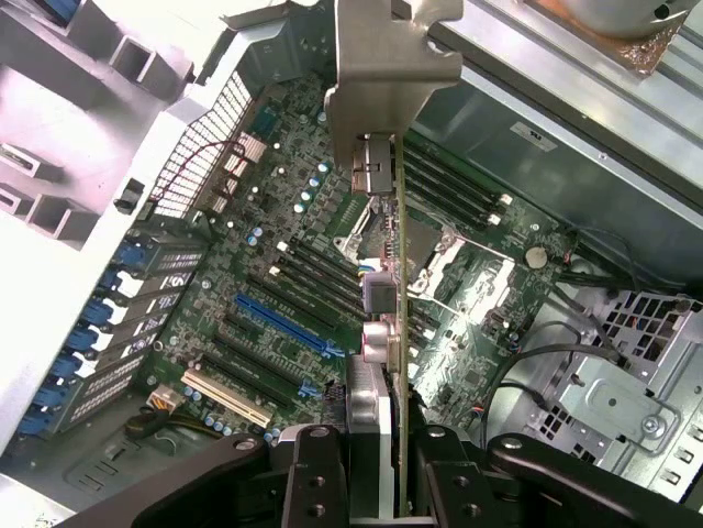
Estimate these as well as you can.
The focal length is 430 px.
farther from camera: the motherboard located at (275, 318) or the point at (271, 465)?
The motherboard located at (275, 318)
Estimate the camera's range to the point at (53, 108). Roughly is fine.
39 cm
Tell me the distance between the motherboard located at (275, 318) and the point at (60, 254). Roughly is fine.
21 cm
Between the point at (152, 308) and the point at (203, 475), what's the distance? Roughly is fine.
27 cm
How far from the camera would you say the point at (152, 308) is? Roughly is fine.
33 cm
Which one's further back, the point at (60, 254) or the point at (112, 392)?
The point at (60, 254)
What's the z-distance of the point at (434, 366) from the camera? Roughly is fine.
39 cm
